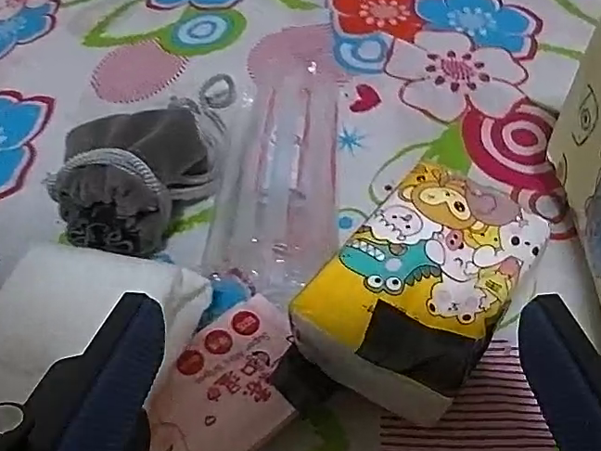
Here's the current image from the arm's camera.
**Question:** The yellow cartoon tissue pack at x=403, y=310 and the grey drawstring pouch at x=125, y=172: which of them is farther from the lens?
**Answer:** the grey drawstring pouch

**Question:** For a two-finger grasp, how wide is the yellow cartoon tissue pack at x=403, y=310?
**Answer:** around 49 millimeters

